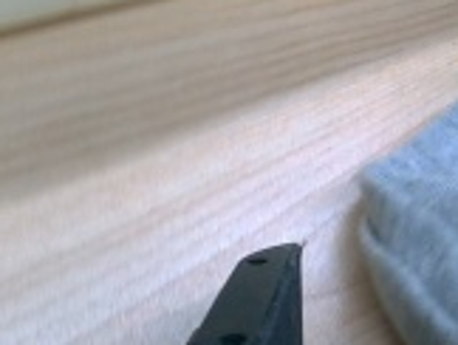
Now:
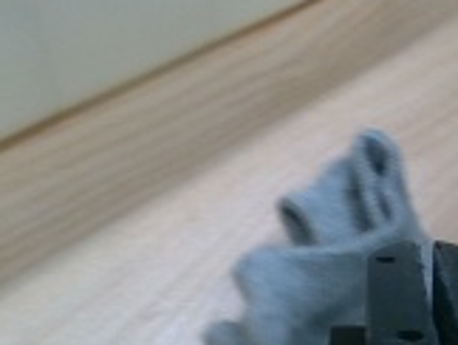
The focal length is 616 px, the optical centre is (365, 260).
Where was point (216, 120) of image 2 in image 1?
[422, 5]
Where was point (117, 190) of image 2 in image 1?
[328, 50]
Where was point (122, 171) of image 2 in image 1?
[333, 32]
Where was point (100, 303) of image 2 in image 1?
[312, 152]
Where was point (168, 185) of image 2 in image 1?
[376, 56]
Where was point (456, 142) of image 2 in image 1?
out of view
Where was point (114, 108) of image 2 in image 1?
out of view
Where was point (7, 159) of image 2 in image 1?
out of view
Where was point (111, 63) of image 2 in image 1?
out of view
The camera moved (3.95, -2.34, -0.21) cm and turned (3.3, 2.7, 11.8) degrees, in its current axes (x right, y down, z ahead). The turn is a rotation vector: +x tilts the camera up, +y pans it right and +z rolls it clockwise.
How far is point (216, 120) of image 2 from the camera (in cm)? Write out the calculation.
Same point in image 1: (422, 5)
Lens distortion: small
Without the rotation = (422, 5) rotated by (-3.3, -2.7, -11.8) degrees = (344, 43)
Shift in x = 344 - 216 = 128 px
Pixels from centre = 344 - 365 = -21 px
Depth = (focal length × move right - pixels from centre × move ahead) / shift = (616 × 3.95 - (-21) × (-0.21)) / 128 = (2433.2 - 4.41) / 128 = 2428.79 / 128 = 19.0 cm
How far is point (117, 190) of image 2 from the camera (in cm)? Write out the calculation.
Same point in image 1: (328, 50)
Lens distortion: small
Without the rotation = (328, 50) rotated by (-3.3, -2.7, -11.8) degrees = (262, 102)
Shift in x = 262 - 117 = 145 px
Pixels from centre = 262 - 365 = -103 px
Depth = (focal length × move right - pixels from centre × move ahead) / shift = (616 × 3.95 - (-103) × (-0.21)) / 145 = (2433.2 - 21.63) / 145 = 2411.57 / 145 = 16.6 cm
